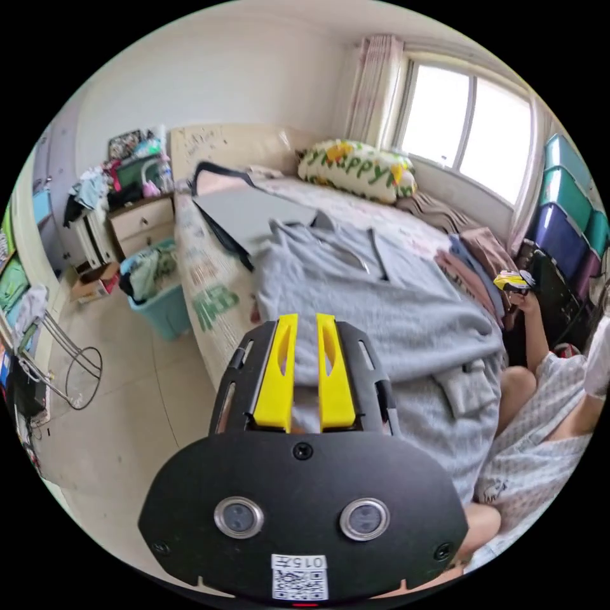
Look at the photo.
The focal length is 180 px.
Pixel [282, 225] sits 445 mm from the camera.
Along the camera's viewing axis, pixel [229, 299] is 321 mm out.
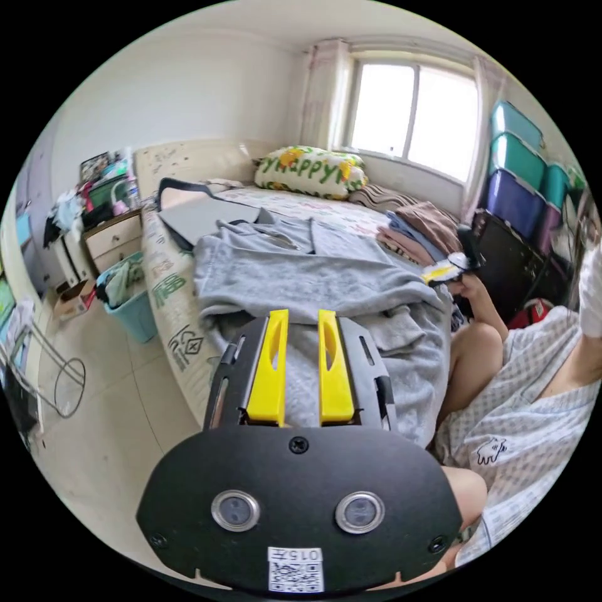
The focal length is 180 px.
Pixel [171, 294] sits 317 mm from the camera.
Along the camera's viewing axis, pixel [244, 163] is 1576 mm out.
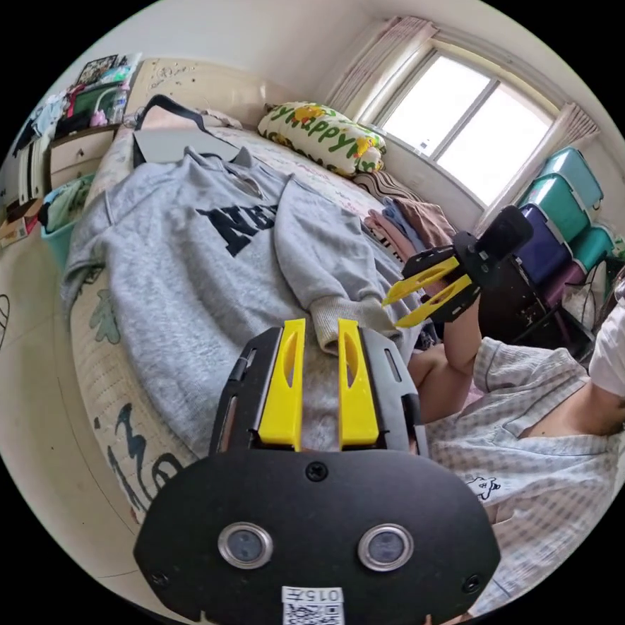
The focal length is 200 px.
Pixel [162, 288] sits 169 mm from the camera.
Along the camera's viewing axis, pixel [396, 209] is 587 mm out.
